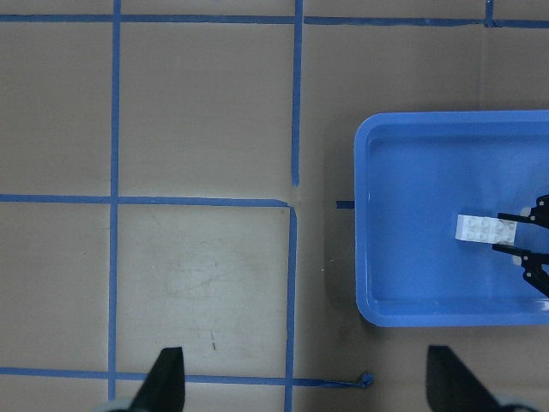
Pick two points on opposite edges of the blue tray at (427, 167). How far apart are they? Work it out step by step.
Actual size ≈ 26.4 cm
Edges: (452, 112), (452, 324)
Size in pixels = 324 - 112 = 212 px
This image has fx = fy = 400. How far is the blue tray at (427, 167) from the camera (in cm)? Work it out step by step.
Depth = focal length * actual size / size in pixels = 400 * 26.4 / 212 = 49.8 cm
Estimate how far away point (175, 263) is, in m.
0.540
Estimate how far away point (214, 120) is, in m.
0.532
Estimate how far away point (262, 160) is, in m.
0.532
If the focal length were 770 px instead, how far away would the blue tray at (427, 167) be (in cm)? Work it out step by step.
Depth = focal length * actual size / size in pixels = 770 * 26.4 / 212 = 95.9 cm
